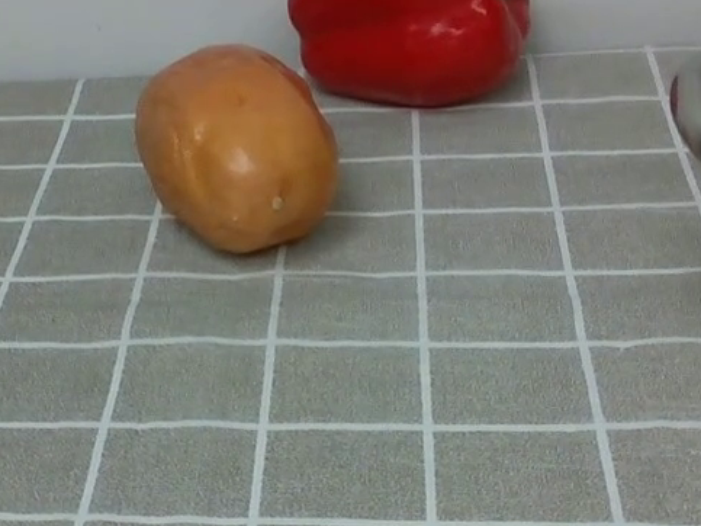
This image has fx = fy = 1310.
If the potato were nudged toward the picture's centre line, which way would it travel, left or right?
right
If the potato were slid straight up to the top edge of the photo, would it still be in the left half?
yes
